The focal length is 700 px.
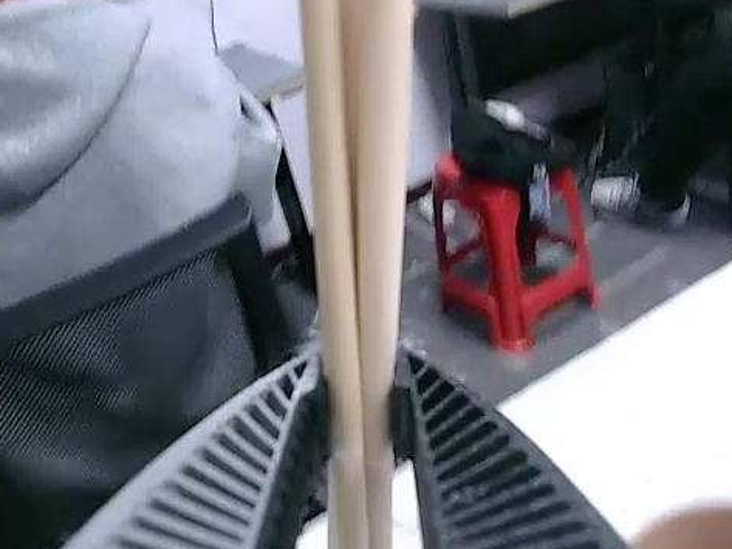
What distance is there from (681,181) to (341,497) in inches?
61.79

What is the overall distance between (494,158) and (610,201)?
0.586 metres

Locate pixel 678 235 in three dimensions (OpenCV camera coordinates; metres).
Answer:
(0.724, -0.090, 1.634)

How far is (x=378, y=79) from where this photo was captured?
0.100 metres

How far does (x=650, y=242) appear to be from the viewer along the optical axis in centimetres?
164.0

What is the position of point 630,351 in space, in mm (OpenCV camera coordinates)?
(181, 53, 488)

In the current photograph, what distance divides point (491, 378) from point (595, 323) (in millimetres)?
256

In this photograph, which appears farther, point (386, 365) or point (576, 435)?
point (576, 435)

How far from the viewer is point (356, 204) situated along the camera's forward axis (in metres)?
0.108

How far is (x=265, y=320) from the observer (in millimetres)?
577

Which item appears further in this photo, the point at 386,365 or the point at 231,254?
the point at 231,254

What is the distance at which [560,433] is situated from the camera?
0.449m

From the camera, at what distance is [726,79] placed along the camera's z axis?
4.159ft

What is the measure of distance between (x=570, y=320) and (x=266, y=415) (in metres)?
1.463

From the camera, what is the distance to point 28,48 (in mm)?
567

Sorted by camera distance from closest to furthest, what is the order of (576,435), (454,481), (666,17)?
(454,481) < (576,435) < (666,17)

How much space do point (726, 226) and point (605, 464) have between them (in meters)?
1.396

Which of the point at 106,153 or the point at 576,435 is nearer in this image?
the point at 576,435

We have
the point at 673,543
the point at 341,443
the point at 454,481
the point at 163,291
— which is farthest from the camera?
the point at 163,291

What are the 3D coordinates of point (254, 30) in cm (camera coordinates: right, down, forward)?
(-28.1, -61.6, 173.7)

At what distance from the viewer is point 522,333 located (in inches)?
57.11

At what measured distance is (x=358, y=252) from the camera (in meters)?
0.111

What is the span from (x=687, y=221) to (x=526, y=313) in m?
0.527
